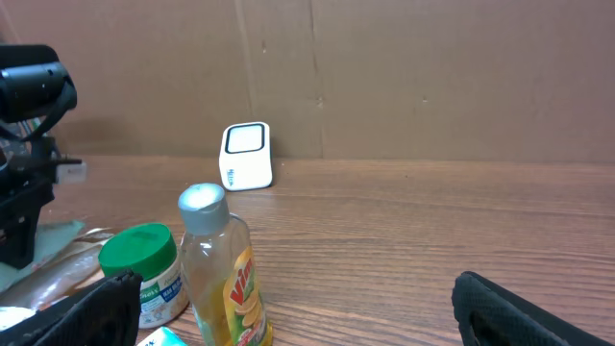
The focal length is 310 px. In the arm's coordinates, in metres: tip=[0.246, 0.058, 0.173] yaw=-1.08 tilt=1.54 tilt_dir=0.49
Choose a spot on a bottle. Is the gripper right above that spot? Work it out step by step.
Bottle: at (216, 258)
Spot straight below the gripper: below the picture
Error right in the picture ≈ -0.067 m
Error up in the picture ≈ 0.095 m
Picture right, in the arm's axes = (cos(yaw), sin(yaw)) = (cos(-1.08), sin(-1.08)) = (0.471, -0.882)
Picture up, in the arm's axes = (-sin(yaw), cos(yaw)) = (0.882, 0.471)
Move = error right × picture right + error up × picture up = -0.067 × (0.471, -0.882) + 0.095 × (0.882, 0.471) = (0.052, 0.104) m
Goal = tip + move = (0.246, 0.058) + (0.052, 0.104) = (0.298, 0.162) m
Distance to move = √(0.052² + 0.104²) = 0.116 m
Lined up (within 0.02 m)? 0.116 ≥ 0.02, so no
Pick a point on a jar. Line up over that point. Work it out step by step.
Jar: at (139, 250)
Spot straight below the gripper: below the picture
Error right in the picture ≈ -0.166 m
Error up in the picture ≈ 0.157 m
Picture right, in the arm's axes = (cos(yaw), sin(yaw)) = (cos(-1.08), sin(-1.08)) = (0.471, -0.882)
Picture up, in the arm's axes = (-sin(yaw), cos(yaw)) = (0.882, 0.471)
Move = error right × picture right + error up × picture up = -0.166 × (0.471, -0.882) + 0.157 × (0.882, 0.471) = (0.060, 0.220) m
Goal = tip + move = (0.246, 0.058) + (0.060, 0.220) = (0.306, 0.278) m
Distance to move = √(0.060² + 0.220²) = 0.228 m
Lined up before the move (within 0.02 m)? 0.228 ≥ 0.02, so no
